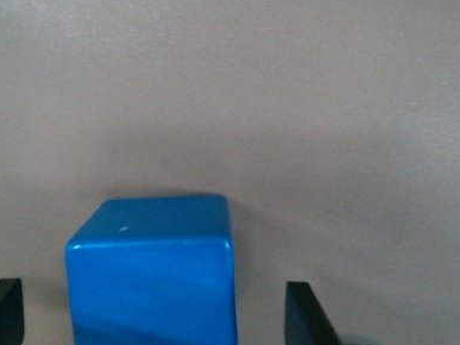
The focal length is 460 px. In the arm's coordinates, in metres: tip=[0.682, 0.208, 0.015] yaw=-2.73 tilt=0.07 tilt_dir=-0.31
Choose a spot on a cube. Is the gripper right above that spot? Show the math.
Cube: pixel (151, 312)
Going straight down, the gripper lands at: (159, 294)
Gap right in the image: about 0.003 m
Gap up in the image: about 0.011 m (as if seen from straight overhead; perspective puts the point's pixel below the landing spot)
Image right, in the arm's axes = (cos(yaw), sin(yaw)) = (cos(-2.73), sin(-2.73)) = (-0.916, -0.400)
Image up, in the arm's axes = (-sin(yaw), cos(yaw)) = (0.400, -0.916)
Move = gap right * image right + gap up * image up = 0.003 * (-0.916, -0.400) + 0.011 * (0.400, -0.916) = (0.002, -0.011) m
Target = tip + move = (0.682, 0.208) + (0.002, -0.011) = (0.684, 0.197) m
Length of the move = sqrt(0.002^2 + (-0.011)^2) = 0.011 m
Lined up (within 0.02 m)? 0.011 < 0.02, so yes
